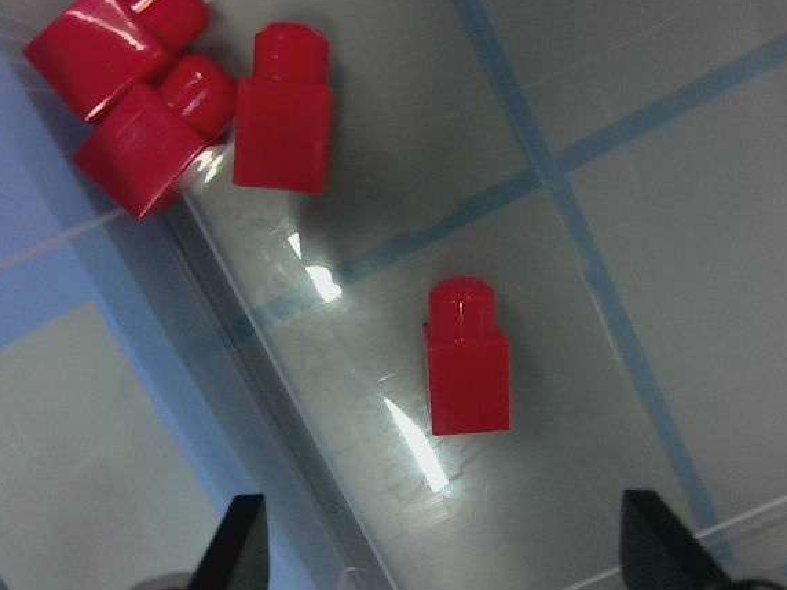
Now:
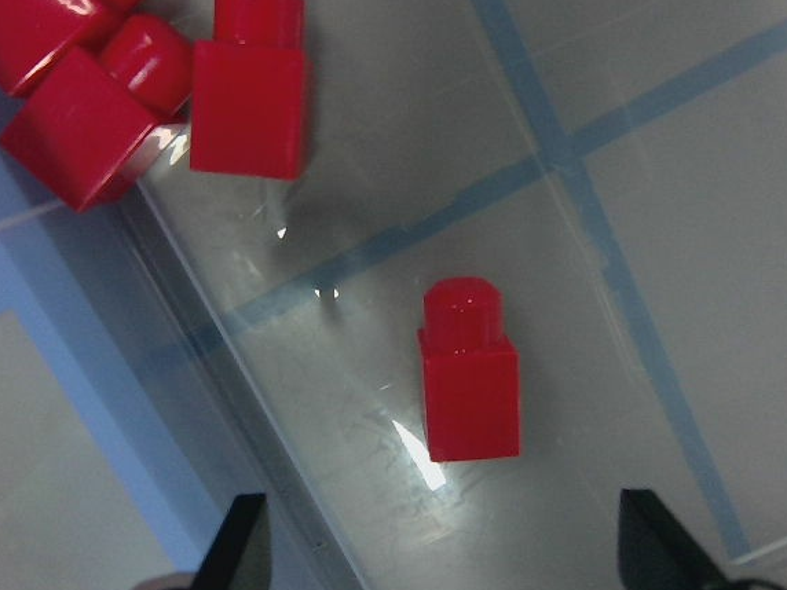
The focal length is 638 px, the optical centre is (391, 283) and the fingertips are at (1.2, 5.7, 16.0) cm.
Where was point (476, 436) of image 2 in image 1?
[472, 413]
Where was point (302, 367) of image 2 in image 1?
[321, 355]
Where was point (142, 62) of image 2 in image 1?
[193, 94]
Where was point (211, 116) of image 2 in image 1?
[252, 141]
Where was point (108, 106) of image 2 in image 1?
[164, 131]
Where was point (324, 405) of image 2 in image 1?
[340, 387]
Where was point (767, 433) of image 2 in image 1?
[731, 418]
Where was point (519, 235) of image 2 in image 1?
[512, 241]
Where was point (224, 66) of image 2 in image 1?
[263, 99]
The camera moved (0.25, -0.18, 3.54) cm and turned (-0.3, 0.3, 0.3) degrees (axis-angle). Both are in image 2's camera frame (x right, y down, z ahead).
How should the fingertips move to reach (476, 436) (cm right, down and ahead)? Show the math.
In image 1: (472, 413)
Lens distortion: small
With the camera's turn undone = (472, 413) rotated by (0.3, -0.3, -0.3) degrees = (469, 409)
Parallax in y = 409 - 436 = -27 px
Pixels from centre = 409 - 283 = 126 px
Depth = (focal length × move down - pixels from centre × move ahead) / parallax = (638 × (-0.18) - 126 × 3.54) / (-27) = (-114.84 - 446.04) / (-27) = -560.88 / (-27) = 20.8 cm
Right of the camera = (x - centre x) × depth / focal length = (476 - 391) × 20.8 / 638 = 2.8 cm
Down from the camera = (y - centre y) × depth / focal length = (436 - 283) × 20.8 / 638 = 5.0 cm
Offset = (right, down, depth) - fingertips = (2.8, 5.0, 20.8) - (1.2, 5.7, 16.0) = (1.6, -0.7, 4.8) cm
If I closed now, would that point be between the fingertips? no
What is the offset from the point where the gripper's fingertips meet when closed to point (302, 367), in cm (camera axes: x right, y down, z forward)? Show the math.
In image 1: (321, 355)
Lens distortion: small, but the shift is too small to rely on once the turn is undone
Depth ≈ 24.1 cm
Right of the camera = (x - centre x) × depth / focal length = (302 - 391) × 24.1 / 638 = -3.4 cm
Down from the camera = (y - centre y) × depth / focal length = (367 - 283) × 24.1 / 638 = 3.2 cm
Offset = (right, down, depth) - fingertips = (-3.4, 3.2, 24.1) - (1.2, 5.7, 16.0) = (-4.6, -2.5, 8.1) cm
If I closed now, would that point be between the fingertips? no
